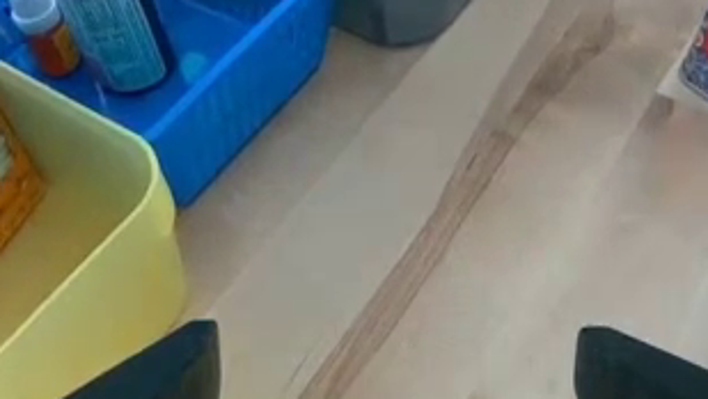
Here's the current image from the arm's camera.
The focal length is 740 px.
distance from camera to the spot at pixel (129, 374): 8cm
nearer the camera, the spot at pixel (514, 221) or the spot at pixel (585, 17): the spot at pixel (514, 221)
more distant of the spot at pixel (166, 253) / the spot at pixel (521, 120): the spot at pixel (521, 120)
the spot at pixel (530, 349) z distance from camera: 23cm
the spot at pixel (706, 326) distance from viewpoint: 23cm
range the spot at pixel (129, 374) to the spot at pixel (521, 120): 23cm
